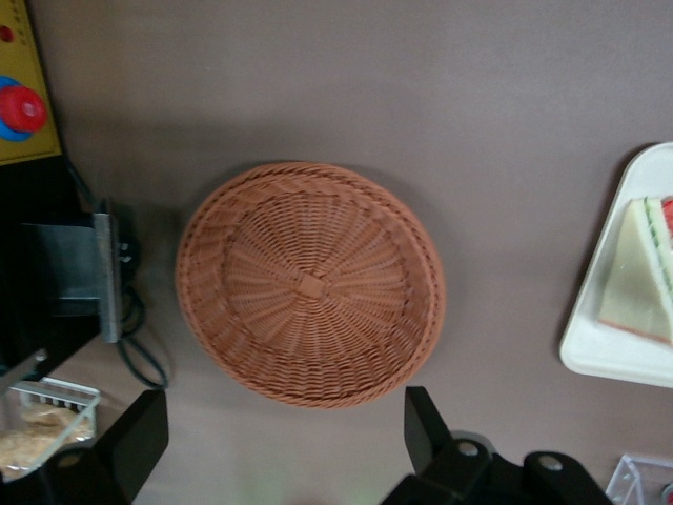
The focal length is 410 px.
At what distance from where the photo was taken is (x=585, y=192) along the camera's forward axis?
1.354 feet

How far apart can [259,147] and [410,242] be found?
0.190 meters

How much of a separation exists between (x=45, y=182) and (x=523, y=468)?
514 mm

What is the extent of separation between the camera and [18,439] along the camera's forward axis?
1.890 feet

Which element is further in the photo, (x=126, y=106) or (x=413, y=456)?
(x=126, y=106)

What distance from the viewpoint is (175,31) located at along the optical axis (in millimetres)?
404

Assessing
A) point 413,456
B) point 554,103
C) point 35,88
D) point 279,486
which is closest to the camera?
point 413,456

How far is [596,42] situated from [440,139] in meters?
0.156

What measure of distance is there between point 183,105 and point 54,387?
0.464m

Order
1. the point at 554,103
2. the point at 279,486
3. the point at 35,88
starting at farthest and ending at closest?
the point at 279,486
the point at 35,88
the point at 554,103

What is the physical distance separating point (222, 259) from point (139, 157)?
14.7 cm

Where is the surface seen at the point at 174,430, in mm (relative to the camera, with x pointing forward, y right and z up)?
(618, -252, -263)

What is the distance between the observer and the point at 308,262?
466mm

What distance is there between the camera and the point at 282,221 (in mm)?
451

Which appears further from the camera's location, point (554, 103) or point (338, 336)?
point (338, 336)

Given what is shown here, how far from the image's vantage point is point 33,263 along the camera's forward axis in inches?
16.93

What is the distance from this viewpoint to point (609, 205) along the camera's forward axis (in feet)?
1.363

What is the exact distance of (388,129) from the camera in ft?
1.355

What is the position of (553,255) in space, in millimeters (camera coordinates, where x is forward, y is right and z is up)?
(442, 233, 3)

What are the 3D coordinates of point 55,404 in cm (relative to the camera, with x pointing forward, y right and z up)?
(59.8, -42.0, -21.6)

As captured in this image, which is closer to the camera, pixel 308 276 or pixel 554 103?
pixel 554 103

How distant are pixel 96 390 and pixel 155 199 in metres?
0.330

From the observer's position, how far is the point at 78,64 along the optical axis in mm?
428
